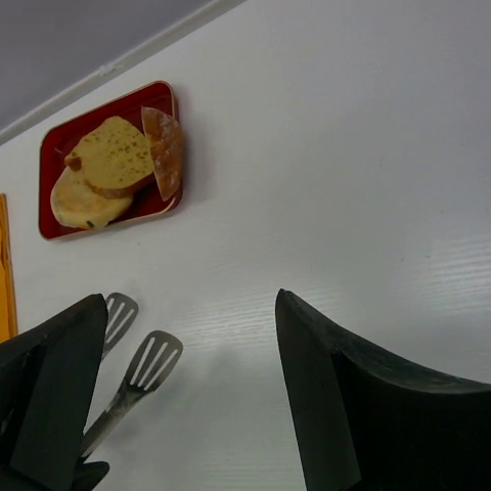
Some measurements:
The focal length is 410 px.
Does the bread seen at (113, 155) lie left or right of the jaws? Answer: left
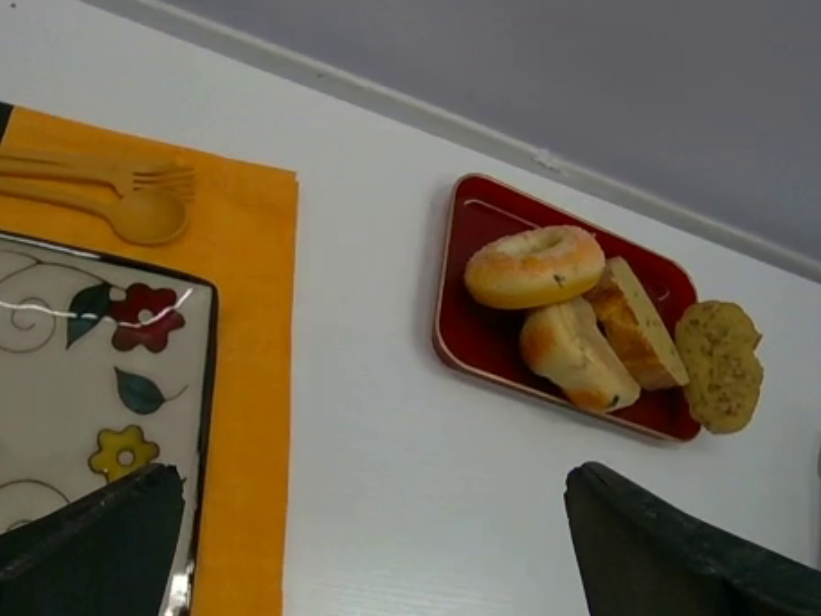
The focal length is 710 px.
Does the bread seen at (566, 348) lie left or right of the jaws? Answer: right
